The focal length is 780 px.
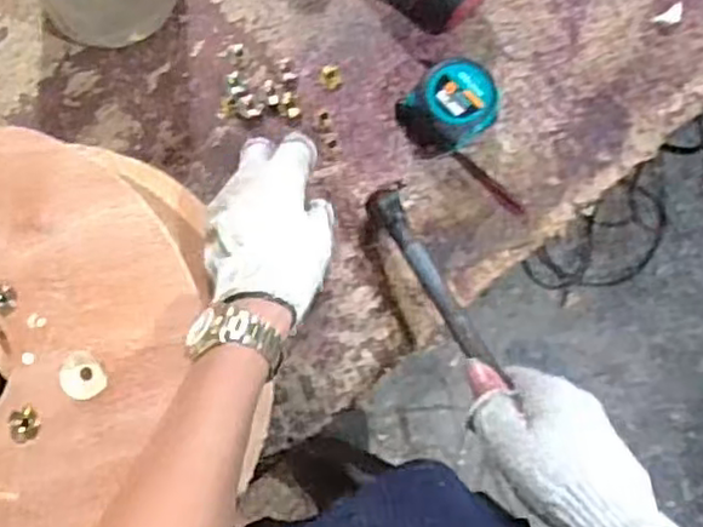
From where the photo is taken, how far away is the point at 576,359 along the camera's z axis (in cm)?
137.2

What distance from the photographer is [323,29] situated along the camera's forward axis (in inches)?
25.30

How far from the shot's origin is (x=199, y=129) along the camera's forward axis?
2.048ft

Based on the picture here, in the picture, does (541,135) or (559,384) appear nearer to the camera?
(559,384)

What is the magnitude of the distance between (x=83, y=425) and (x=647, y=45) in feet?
1.700

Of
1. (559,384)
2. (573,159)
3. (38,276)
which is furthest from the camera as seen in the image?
(573,159)

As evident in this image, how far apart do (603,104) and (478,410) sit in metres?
0.276

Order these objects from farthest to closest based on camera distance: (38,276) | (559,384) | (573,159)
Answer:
1. (573,159)
2. (559,384)
3. (38,276)

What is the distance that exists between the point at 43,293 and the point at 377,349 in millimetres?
265

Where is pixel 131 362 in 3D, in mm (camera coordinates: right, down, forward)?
(-138, 62, 470)

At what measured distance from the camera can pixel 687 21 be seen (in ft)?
2.207

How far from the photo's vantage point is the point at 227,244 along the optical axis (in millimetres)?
483

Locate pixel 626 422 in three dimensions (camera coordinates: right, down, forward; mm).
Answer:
(413, 249, 1374)

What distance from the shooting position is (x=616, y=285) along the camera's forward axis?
1.394m

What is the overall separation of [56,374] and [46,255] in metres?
0.077

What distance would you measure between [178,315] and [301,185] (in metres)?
0.117

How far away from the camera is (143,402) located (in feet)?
1.539

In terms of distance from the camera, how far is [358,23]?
0.649 m

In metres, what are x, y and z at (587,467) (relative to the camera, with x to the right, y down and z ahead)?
(0.128, 0.116, 0.494)

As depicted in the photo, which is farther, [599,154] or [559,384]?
[599,154]

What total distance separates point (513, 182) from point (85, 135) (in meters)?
0.343

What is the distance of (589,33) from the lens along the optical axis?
0.665 meters
